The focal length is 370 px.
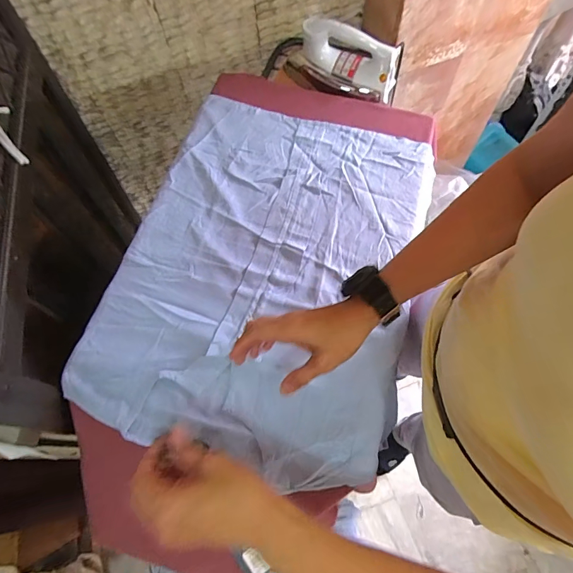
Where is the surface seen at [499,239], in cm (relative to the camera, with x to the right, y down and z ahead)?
(21.5, -4.7, 36.8)

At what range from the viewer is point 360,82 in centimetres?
76.3

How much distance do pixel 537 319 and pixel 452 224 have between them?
148mm

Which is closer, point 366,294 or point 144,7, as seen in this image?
point 366,294

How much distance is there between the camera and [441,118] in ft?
3.456

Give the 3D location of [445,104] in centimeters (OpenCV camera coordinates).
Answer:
(43.8, -50.3, 100.8)

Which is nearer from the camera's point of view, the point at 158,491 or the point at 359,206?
the point at 158,491

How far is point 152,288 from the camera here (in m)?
0.586

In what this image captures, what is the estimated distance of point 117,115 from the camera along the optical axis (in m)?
0.878

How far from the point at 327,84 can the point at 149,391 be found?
719mm

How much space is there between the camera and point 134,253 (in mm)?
611

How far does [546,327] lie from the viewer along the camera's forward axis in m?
0.248

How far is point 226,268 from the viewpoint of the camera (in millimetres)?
600

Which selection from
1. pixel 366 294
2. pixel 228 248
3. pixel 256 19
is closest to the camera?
pixel 366 294

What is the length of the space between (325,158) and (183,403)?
1.634 ft

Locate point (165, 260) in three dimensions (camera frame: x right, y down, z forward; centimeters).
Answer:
(-20.2, -4.2, 60.6)

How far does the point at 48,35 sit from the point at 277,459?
86.3 centimetres

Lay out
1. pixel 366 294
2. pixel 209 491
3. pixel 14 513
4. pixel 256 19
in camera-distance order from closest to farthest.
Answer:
1. pixel 209 491
2. pixel 366 294
3. pixel 256 19
4. pixel 14 513

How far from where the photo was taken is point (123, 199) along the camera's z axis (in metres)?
1.084

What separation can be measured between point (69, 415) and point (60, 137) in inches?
24.72

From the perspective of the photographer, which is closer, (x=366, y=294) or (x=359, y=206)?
(x=366, y=294)

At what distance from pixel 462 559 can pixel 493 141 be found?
135.8 cm

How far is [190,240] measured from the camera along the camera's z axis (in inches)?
24.40
